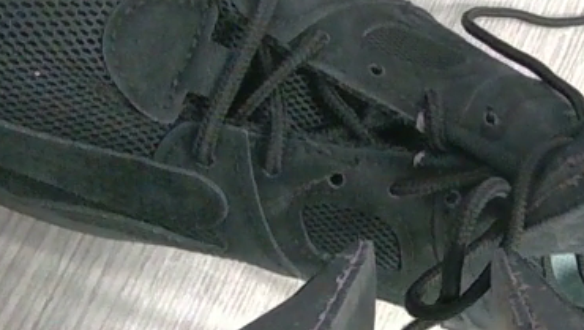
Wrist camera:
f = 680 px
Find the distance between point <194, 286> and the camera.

Estimated at 0.239 metres.

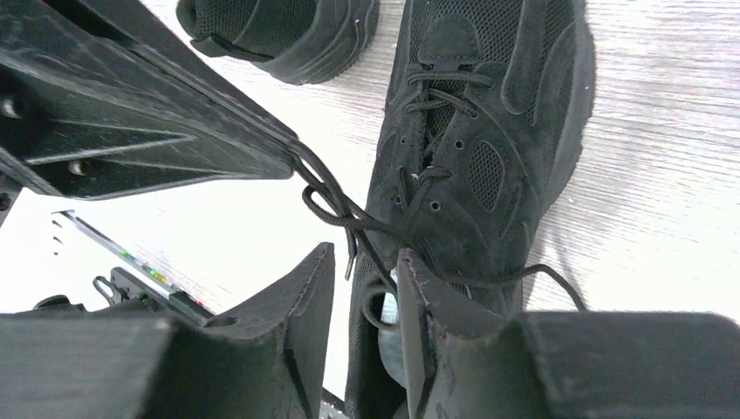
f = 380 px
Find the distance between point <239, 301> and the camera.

Estimated at 0.401 metres.

